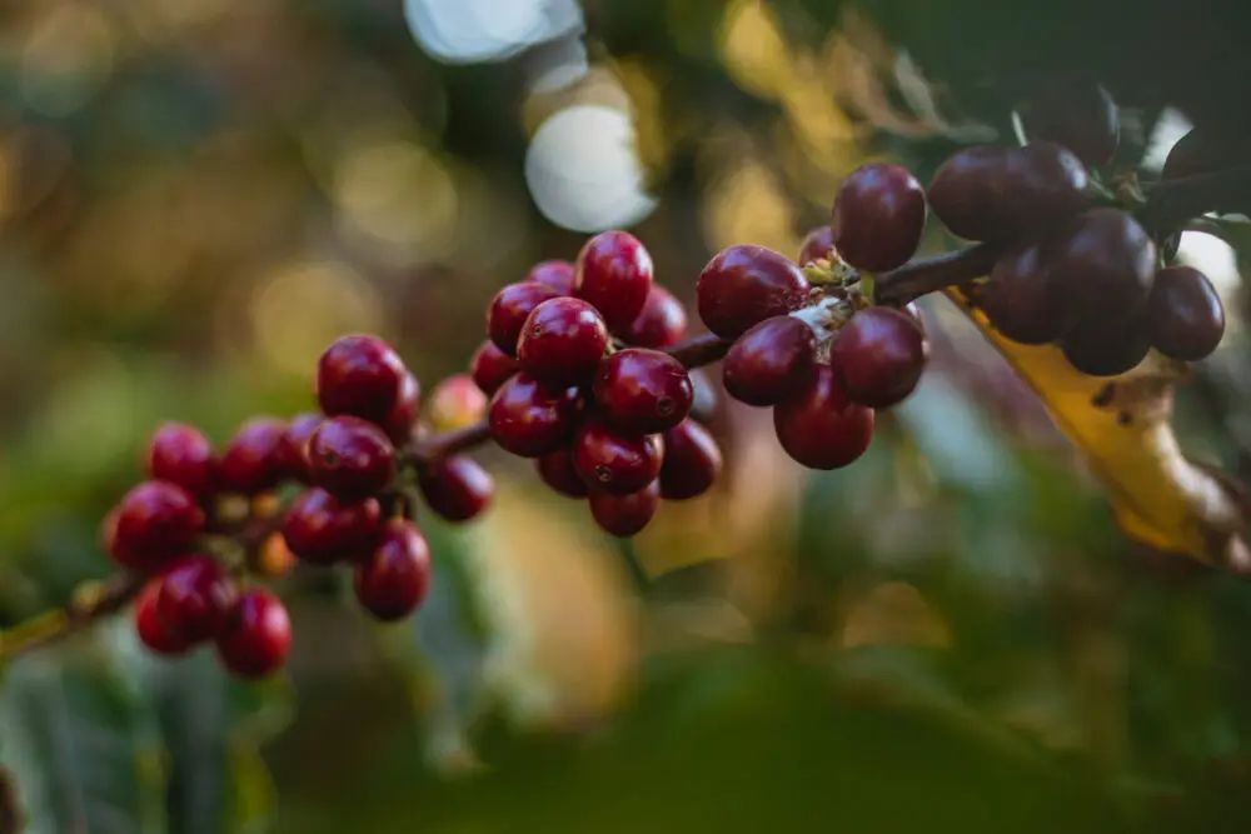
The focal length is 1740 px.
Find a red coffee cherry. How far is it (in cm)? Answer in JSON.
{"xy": [394, 572], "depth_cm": 27.4}
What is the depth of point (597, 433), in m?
0.241
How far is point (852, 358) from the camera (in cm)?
22.6
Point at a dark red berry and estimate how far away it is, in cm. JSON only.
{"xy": [878, 216], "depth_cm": 22.9}
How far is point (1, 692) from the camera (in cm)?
31.8
